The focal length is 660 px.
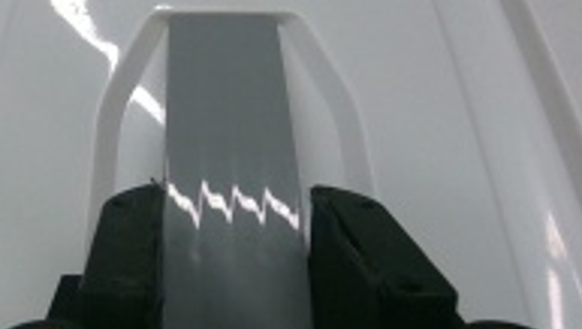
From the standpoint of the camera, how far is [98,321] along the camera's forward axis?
73 mm

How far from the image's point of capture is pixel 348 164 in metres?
0.177

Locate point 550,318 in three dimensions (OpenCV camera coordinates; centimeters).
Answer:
(5.6, 3.4, 15.3)

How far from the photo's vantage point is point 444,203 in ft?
0.572

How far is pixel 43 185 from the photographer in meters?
0.162

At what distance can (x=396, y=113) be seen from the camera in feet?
0.616

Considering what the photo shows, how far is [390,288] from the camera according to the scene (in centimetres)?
7.8

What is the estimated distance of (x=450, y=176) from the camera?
7.05 inches

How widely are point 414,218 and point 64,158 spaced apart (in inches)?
3.59

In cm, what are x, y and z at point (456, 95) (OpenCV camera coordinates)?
(4.5, -1.9, 19.4)

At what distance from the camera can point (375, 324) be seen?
0.077 meters

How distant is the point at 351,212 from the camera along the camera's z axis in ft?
0.324

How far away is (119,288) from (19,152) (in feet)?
0.355

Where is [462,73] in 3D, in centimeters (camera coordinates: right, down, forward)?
(4.8, -2.6, 19.9)
